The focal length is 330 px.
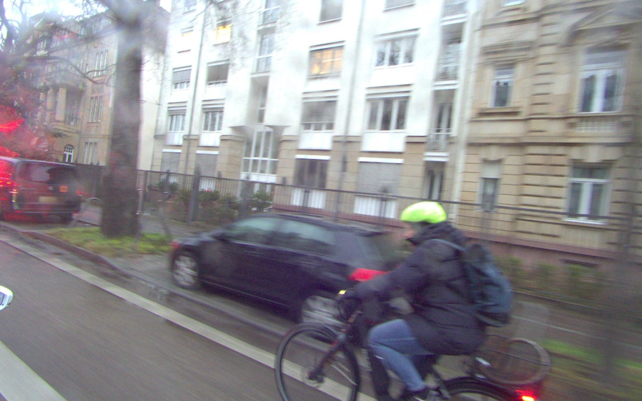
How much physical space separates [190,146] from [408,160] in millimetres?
15105

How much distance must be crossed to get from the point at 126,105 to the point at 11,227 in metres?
5.39

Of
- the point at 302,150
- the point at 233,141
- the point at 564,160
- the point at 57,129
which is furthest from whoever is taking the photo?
the point at 57,129

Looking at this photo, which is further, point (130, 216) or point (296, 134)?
point (296, 134)

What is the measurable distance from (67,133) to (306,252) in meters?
35.0

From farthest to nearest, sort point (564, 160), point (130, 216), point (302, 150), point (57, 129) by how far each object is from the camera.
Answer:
point (57, 129) → point (302, 150) → point (564, 160) → point (130, 216)

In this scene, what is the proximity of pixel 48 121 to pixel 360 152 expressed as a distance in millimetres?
31155

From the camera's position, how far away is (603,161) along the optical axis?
1107cm

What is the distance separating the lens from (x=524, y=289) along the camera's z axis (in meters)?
8.53

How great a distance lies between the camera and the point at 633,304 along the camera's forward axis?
10.3 ft

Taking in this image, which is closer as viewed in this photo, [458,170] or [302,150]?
[458,170]

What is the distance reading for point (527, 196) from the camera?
12148mm

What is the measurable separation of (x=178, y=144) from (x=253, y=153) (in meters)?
6.86

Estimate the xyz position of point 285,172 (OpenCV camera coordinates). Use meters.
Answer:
(-2.05, -1.93, 18.11)

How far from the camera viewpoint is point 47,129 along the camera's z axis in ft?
97.2

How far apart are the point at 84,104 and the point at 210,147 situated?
733 inches

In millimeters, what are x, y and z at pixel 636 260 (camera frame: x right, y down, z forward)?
(3116, 484, 3278)

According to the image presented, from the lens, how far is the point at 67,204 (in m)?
10.5

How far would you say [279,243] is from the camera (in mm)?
4748

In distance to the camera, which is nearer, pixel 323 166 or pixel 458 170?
pixel 458 170

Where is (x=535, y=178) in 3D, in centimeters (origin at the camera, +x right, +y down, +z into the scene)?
(773, -109, 1200)

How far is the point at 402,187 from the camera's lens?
578 inches

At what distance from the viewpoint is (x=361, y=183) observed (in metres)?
15.8
